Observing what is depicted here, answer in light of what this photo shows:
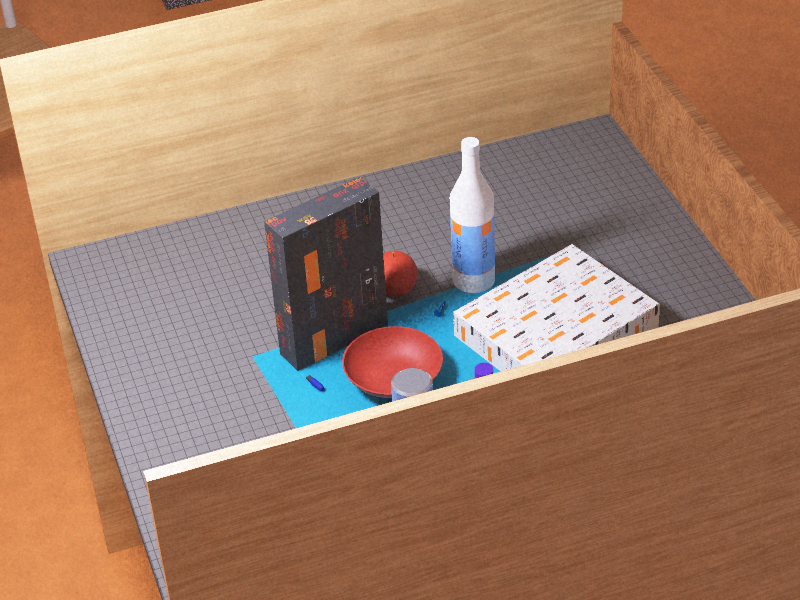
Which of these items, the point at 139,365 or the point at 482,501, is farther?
the point at 139,365

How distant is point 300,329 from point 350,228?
0.641 feet

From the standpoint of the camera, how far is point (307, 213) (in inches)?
118.50

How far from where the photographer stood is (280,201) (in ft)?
11.55

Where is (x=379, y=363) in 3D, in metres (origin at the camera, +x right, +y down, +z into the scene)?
(-0.035, 0.108, 3.155)

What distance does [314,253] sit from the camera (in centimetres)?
302.8

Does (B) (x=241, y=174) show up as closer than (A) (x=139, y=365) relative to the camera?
No

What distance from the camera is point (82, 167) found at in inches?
131.67

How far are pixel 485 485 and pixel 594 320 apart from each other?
2.102ft

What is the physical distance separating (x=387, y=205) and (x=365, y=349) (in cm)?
42.8

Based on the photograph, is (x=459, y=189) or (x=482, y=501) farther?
(x=459, y=189)

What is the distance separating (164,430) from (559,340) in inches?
26.50

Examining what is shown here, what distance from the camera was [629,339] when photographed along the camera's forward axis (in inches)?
98.83

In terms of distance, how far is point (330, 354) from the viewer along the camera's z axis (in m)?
3.18

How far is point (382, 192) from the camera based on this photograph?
3.53 metres

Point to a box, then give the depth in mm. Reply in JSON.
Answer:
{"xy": [327, 272], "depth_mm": 3071}

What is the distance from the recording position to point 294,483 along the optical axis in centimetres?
244.2

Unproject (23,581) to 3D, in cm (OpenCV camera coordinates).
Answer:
(-79.6, 59.5, 392.2)
